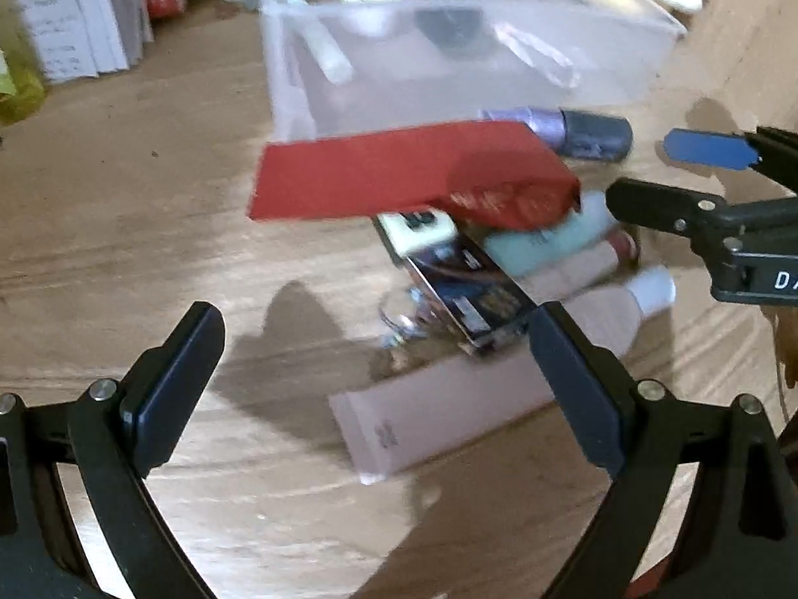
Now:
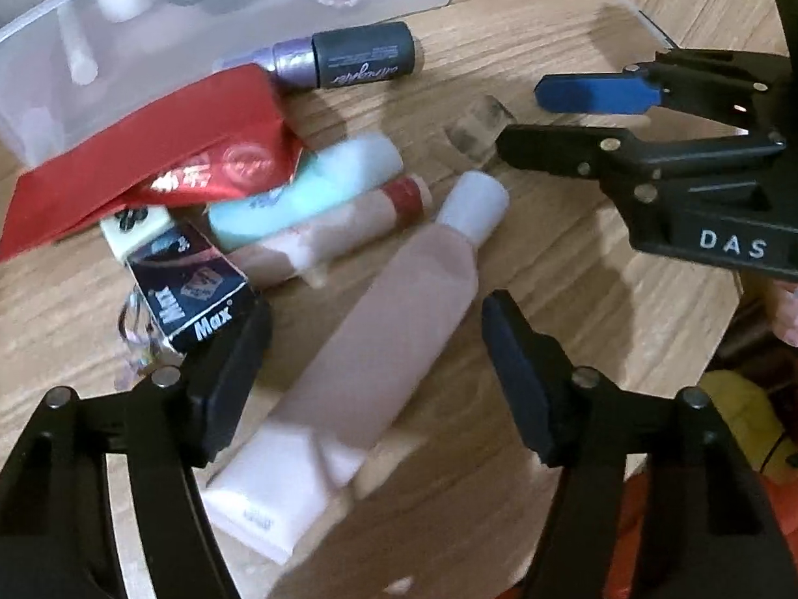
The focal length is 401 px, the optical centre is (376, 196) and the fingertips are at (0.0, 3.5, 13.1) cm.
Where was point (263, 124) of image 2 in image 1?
[557, 176]
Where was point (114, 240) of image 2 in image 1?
[397, 236]
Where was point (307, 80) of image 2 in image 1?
[555, 145]
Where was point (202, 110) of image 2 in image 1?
[498, 149]
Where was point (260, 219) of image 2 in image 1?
[532, 254]
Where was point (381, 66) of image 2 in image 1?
[606, 150]
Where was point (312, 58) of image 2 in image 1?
[563, 130]
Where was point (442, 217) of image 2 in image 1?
[629, 285]
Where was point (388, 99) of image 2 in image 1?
[600, 176]
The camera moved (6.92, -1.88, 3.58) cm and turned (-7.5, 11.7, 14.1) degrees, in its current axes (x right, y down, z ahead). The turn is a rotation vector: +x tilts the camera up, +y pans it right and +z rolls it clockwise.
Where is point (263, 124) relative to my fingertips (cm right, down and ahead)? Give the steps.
Same point in image 1: (557, 176)
Lens distortion: too large to triangulate
Depth ≈ 11.9 cm
Right of the camera ≈ -3.5 cm
Down from the camera ≈ -2.2 cm
From the fingertips = (right, down, depth) − fingertips = (-3.5, -2.2, 11.9) − (0.0, 3.5, 13.1) = (-3.5, -5.7, -1.2) cm
Between the fingers? no
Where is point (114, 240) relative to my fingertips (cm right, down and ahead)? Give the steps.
Same point in image 1: (397, 236)
Lens distortion: too large to triangulate
Depth ≈ 11.6 cm
Right of the camera ≈ -9.0 cm
Down from the camera ≈ 1.5 cm
From the fingertips = (right, down, depth) − fingertips = (-9.0, 1.5, 11.6) − (0.0, 3.5, 13.1) = (-9.0, -2.0, -1.5) cm
Between the fingers? no
